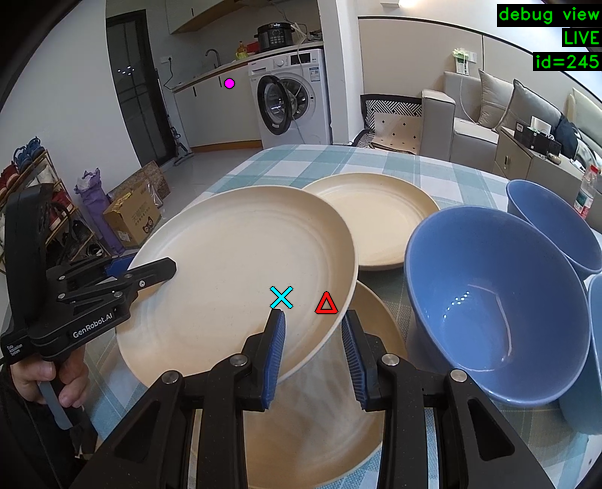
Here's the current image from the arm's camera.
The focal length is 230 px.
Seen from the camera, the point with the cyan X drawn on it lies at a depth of 155 millimeters.
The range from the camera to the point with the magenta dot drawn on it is 1509 millimeters.
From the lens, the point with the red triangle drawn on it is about 143 millimeters away.
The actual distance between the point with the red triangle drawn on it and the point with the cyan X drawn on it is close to 32 millimeters.
